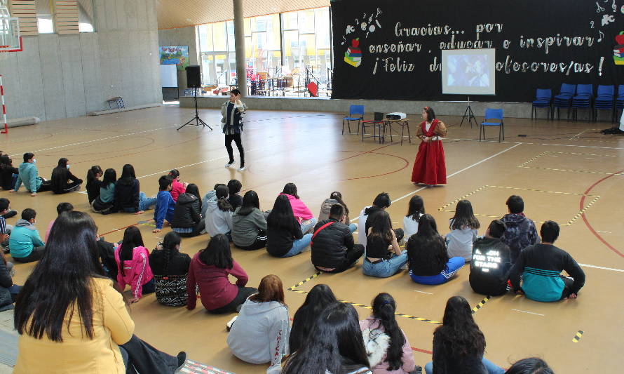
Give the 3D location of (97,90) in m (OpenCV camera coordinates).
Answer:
(-10.16, -4.54, 27.73)

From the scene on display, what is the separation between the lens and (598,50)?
18.0m

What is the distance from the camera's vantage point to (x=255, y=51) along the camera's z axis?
33.8 m

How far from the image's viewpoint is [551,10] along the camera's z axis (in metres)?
18.8

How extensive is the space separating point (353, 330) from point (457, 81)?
19475mm

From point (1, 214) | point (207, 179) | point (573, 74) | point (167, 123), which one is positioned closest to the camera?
point (1, 214)

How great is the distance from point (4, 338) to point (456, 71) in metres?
18.6

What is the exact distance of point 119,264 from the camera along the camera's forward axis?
627cm

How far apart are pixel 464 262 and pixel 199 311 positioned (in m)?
2.97

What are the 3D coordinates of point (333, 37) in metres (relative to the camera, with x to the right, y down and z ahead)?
(0.88, -6.18, 24.27)

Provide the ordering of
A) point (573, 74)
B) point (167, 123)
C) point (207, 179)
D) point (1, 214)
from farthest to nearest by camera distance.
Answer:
point (167, 123)
point (573, 74)
point (207, 179)
point (1, 214)

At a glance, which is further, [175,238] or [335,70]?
[335,70]

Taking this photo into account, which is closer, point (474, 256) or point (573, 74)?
point (474, 256)

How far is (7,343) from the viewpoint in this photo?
4.81 meters

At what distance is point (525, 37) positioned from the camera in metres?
19.5

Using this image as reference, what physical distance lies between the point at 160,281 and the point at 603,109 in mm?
15862

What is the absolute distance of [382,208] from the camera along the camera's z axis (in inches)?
281

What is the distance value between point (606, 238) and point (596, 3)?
514 inches

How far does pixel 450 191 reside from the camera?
34.0ft

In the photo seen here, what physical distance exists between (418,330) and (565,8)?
16603 millimetres

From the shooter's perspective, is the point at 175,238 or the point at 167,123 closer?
the point at 175,238

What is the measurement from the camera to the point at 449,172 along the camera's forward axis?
11.9m

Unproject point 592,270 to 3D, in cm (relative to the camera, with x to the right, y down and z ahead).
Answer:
(310, 92, 648)
